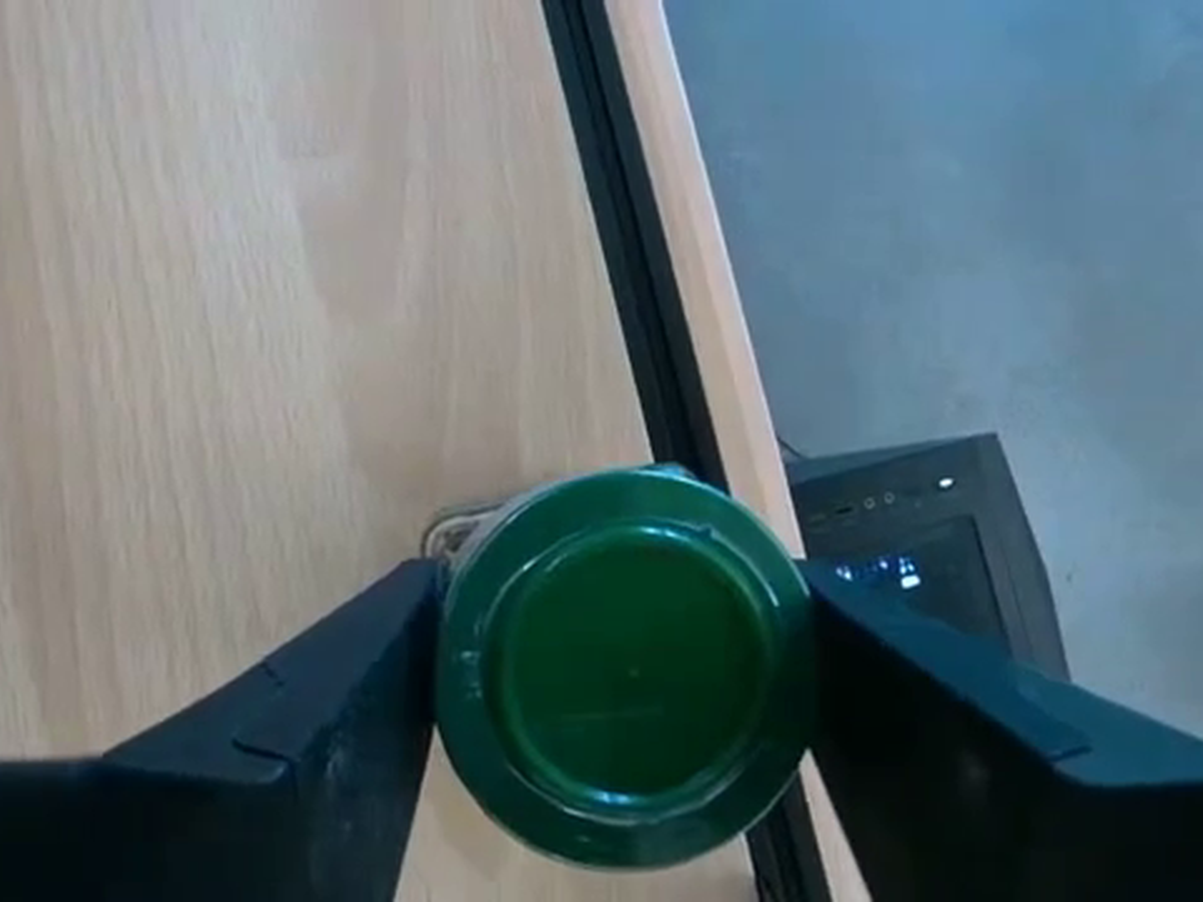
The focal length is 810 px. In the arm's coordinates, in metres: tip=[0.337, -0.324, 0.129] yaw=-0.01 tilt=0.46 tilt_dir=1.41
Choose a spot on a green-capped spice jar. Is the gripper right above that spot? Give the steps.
Green-capped spice jar: pixel (627, 665)
Spot straight below the gripper: (617, 591)
Offset right in the picture ≈ -0.003 m
Offset up in the picture ≈ -0.006 m
Picture right, in the arm's axes = (cos(yaw), sin(yaw)) = (cos(-0.01), sin(-0.01)) = (1.000, -0.010)
Picture up, in the arm's axes = (-sin(yaw), cos(yaw)) = (0.010, 1.000)
Move = offset right * picture right + offset up * picture up = -0.003 * (1.000, -0.010) + (-0.006) * (0.010, 1.000) = (-0.003, -0.006) m
Target = tip + move = (0.337, -0.324) + (-0.003, -0.006) = (0.334, -0.330) m
Length of the move = sqrt((-0.003)^2 + (-0.006)^2) = 0.007 m
Lined up (within 0.02 m)? 0.007 < 0.02, so yes
